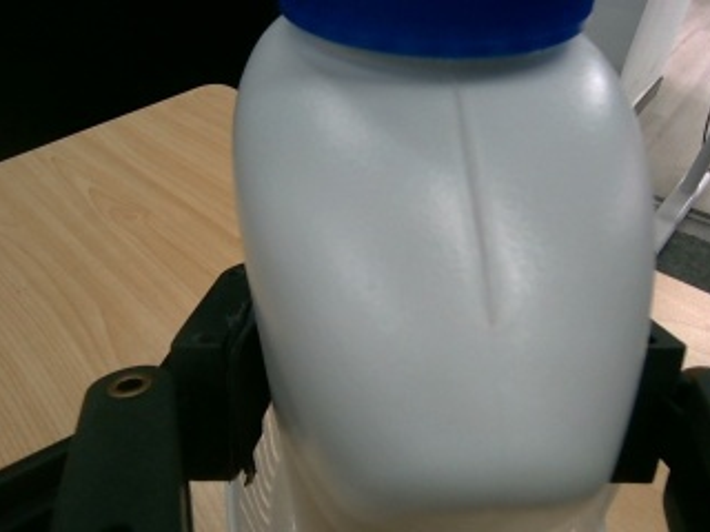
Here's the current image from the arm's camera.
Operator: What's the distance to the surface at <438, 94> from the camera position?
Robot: 6.2 centimeters
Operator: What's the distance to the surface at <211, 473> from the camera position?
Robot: 7.4 centimeters
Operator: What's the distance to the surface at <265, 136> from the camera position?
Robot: 6.5 centimeters
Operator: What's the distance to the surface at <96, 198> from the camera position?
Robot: 38.9 centimeters
